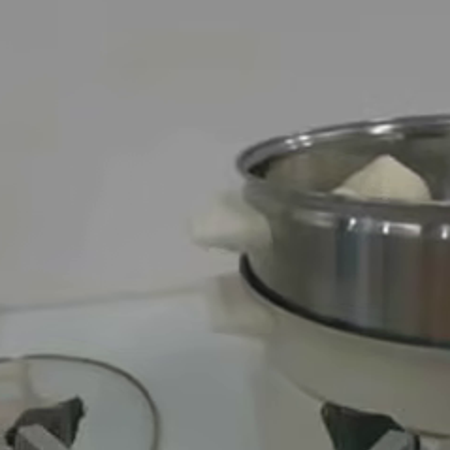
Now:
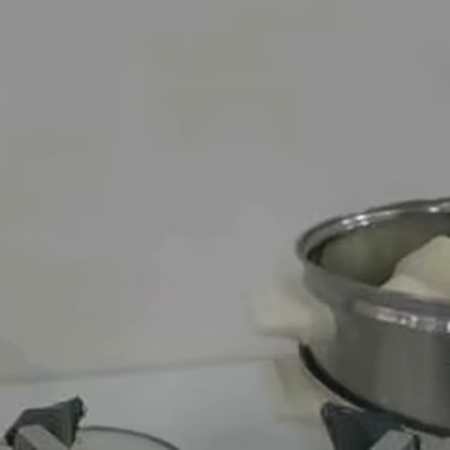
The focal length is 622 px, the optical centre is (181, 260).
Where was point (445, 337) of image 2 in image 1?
[379, 238]
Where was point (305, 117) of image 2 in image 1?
[256, 41]
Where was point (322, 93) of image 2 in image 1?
[274, 16]
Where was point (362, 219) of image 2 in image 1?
[305, 139]
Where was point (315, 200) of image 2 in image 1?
[266, 127]
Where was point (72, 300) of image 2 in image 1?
[21, 231]
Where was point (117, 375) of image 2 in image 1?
[69, 306]
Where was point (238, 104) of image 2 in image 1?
[187, 27]
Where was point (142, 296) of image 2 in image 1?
[92, 226]
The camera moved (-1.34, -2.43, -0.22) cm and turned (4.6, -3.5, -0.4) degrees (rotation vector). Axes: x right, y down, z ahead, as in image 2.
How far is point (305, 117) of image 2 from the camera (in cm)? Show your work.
Match in image 1: (256, 41)
Lens distortion: small
Corrected for the turn = (256, 41) rotated by (-4.6, 3.5, 0.4) degrees = (294, 95)
Shift in y = 95 − 117 = -22 px
Pixels from centre = 95 − 260 = -165 px
Depth = (focal length × move down − pixels from centre × move ahead) / shift = (622 × (-2.43) − (-165) × (-0.22)) / (-22) = (-1511.46 − 36.3) / (-22) = -1547.76 / (-22) = 70.4 cm
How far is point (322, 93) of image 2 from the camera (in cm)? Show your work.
Match in image 1: (274, 16)
Lens distortion: small
Corrected for the turn = (274, 16) rotated by (-4.6, 3.5, 0.4) degrees = (312, 70)
Shift in y = 70 − 93 = -23 px
Pixels from centre = 70 − 260 = -190 px
Depth = (focal length × move down − pixels from centre × move ahead) / shift = (622 × (-2.43) − (-190) × (-0.22)) / (-23) = (-1511.46 − 41.8) / (-23) = -1553.26 / (-23) = 67.5 cm
